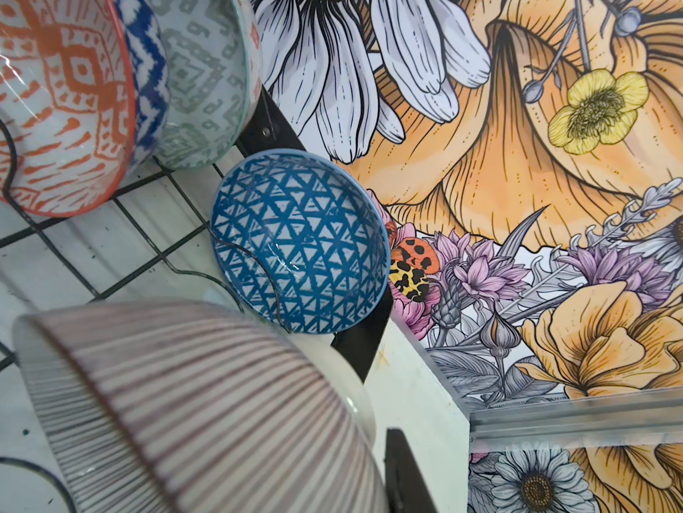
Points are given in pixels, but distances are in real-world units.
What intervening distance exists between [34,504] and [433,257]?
1.107 ft

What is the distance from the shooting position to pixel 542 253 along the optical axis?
1.059 ft

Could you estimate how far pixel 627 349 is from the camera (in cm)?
35.1

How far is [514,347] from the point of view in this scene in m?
0.404

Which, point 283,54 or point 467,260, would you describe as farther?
point 467,260

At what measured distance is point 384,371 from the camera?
1.116ft

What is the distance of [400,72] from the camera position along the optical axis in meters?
0.279

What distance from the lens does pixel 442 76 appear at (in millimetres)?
269

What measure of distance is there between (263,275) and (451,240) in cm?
20.7

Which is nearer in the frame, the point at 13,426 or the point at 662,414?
the point at 13,426

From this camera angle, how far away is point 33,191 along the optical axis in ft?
0.512

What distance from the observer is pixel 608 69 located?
230 millimetres

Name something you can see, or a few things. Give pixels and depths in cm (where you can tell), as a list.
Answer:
- pink-striped ceramic bowl (206, 417)
- grey-green patterned ceramic bowl (201, 59): 21.9 cm
- blue lattice bowl (299, 241): 25.7 cm
- orange-and-white patterned bowl (13, 80): 16.6 cm

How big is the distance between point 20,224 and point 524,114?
0.324 m

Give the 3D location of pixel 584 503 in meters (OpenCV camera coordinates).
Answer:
(0.285, 0.269, 0.363)

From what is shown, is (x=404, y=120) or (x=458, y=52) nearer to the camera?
(x=458, y=52)

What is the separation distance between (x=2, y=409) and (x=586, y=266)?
418 mm

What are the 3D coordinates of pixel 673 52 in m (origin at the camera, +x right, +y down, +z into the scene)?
(0.229, -0.131, 0.214)
